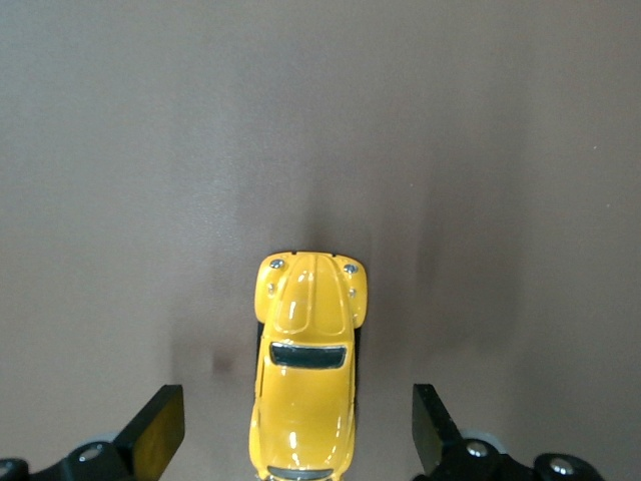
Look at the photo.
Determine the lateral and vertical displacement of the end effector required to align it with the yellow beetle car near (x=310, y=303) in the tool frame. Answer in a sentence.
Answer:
Jog 0.5 centimetres right and 4.0 centimetres up.
